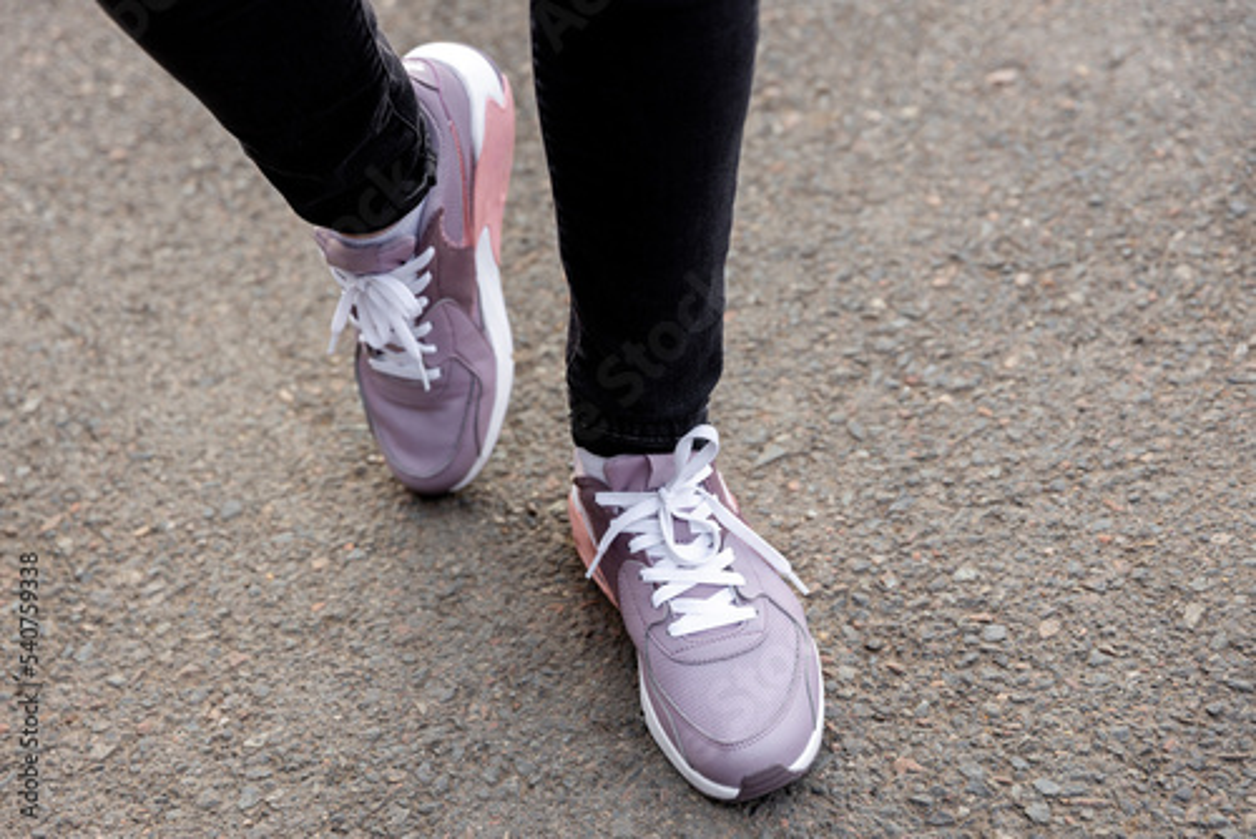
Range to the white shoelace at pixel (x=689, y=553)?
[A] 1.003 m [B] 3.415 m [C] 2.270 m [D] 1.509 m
A
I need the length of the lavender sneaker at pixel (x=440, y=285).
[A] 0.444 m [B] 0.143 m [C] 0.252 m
C
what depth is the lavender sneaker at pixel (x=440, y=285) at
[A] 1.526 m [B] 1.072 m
B
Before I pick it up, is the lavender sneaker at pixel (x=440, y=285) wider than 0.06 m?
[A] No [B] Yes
B
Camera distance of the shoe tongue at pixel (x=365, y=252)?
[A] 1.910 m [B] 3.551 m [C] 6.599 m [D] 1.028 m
D
